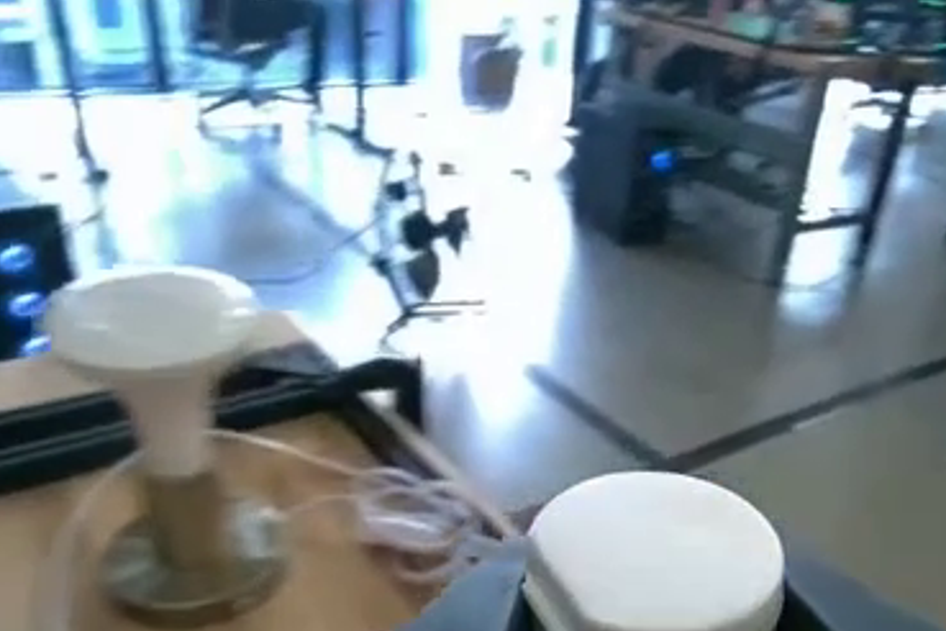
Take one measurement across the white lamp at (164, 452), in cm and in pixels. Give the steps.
True span ≈ 18.5 cm
Edge pixels: (148, 269), (180, 624)
Span in the image = √((180 − 148)² + (624 − 269)²) = 356 px
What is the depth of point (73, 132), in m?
3.965
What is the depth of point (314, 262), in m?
3.034
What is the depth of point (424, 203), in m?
2.481
